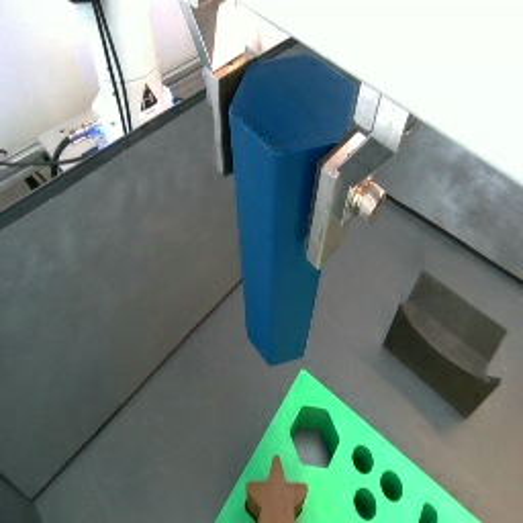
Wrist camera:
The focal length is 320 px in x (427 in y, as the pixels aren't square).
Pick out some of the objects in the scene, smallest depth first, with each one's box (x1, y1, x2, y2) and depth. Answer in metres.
brown star-shaped peg: [245, 456, 306, 523], 0.270 m
green board with holes: [217, 370, 478, 523], 0.324 m
black curved block: [384, 274, 507, 417], 0.455 m

